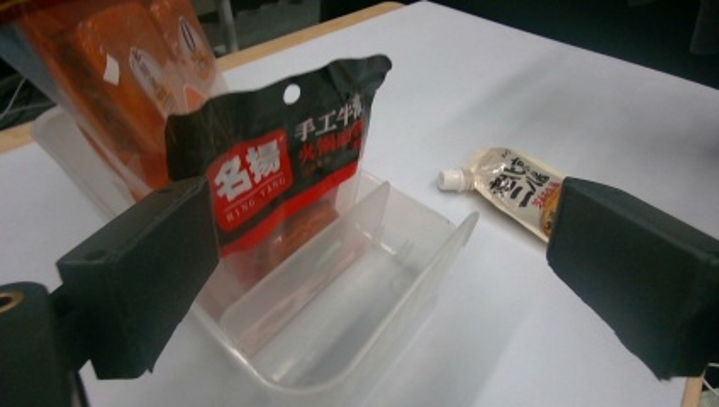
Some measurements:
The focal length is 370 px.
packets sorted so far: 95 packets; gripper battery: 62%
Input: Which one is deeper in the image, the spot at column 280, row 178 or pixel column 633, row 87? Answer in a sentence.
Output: In this photo, of pixel column 633, row 87 and the spot at column 280, row 178, the more distant one is pixel column 633, row 87.
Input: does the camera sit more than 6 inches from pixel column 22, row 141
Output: yes
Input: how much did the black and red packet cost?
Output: can't tell from the photo
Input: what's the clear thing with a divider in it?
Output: it's a translucent plastic container with separate compartments.
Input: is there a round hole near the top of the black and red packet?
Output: yes, there's a round hole near its top edge.
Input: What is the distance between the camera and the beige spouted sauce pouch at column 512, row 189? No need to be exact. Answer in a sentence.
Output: Along the camera's viewing axis, the beige spouted sauce pouch at column 512, row 189 is 12 inches out.
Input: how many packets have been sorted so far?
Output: 95 packets
